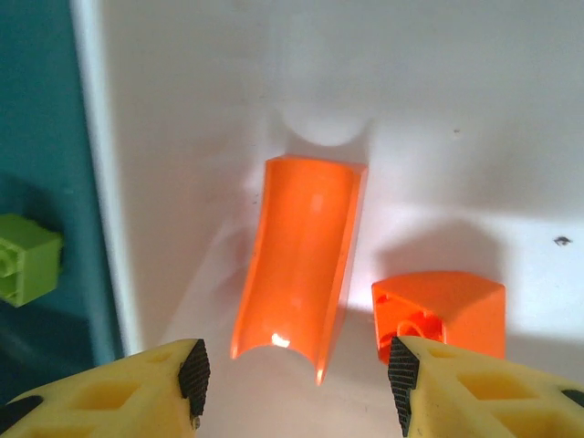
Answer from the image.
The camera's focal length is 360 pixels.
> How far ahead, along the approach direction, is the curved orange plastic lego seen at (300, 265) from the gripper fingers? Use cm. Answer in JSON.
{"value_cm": 3}
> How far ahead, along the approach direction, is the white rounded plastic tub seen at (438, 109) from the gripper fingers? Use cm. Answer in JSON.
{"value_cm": 5}
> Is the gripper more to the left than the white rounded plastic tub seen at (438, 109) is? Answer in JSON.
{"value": true}
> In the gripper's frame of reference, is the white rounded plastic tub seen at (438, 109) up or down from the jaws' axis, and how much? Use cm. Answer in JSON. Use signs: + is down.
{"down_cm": -6}
